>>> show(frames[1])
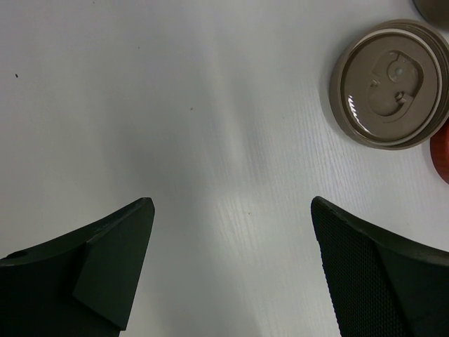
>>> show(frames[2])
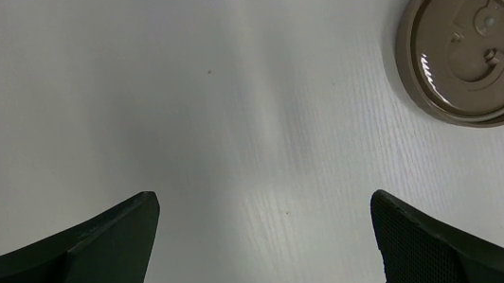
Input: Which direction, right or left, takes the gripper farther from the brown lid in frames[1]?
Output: left
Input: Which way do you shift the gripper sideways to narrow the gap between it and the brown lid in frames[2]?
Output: right
